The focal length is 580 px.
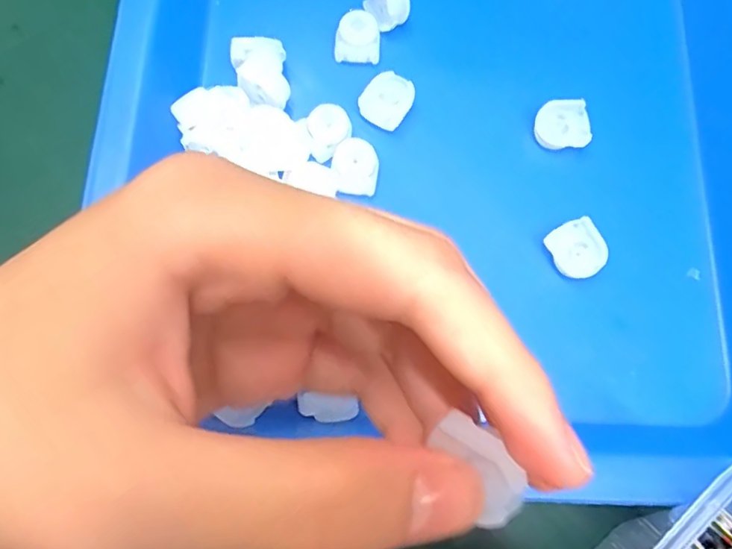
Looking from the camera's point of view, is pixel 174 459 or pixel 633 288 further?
pixel 633 288

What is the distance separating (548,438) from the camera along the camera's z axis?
92mm

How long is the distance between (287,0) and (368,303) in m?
0.202

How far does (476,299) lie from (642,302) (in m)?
0.128

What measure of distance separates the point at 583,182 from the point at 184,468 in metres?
0.176

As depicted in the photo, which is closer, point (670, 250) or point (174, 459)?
point (174, 459)

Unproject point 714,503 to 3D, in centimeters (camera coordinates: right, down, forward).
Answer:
(7.2, 4.8, 12.0)

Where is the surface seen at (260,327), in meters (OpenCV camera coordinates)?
(-0.022, 0.011, 0.122)

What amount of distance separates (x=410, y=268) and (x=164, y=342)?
1.61 inches

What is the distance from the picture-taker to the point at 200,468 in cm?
8.5

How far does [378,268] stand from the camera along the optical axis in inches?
3.54

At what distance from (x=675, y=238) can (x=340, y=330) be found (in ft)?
0.458

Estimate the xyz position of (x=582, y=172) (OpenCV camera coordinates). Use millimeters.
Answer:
(79, -37, 211)

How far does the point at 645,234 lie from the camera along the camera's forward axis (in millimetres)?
205

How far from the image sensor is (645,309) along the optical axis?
0.194 meters

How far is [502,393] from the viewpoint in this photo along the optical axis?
3.61 inches

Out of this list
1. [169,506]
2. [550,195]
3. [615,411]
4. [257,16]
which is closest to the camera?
[169,506]

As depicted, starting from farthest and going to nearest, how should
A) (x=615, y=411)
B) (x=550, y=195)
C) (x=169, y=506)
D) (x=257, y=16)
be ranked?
(x=257, y=16) → (x=550, y=195) → (x=615, y=411) → (x=169, y=506)

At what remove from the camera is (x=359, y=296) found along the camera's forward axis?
0.300ft

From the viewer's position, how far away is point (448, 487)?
3.67 inches

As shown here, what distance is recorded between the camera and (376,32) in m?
0.212

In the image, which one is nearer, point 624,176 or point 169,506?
point 169,506
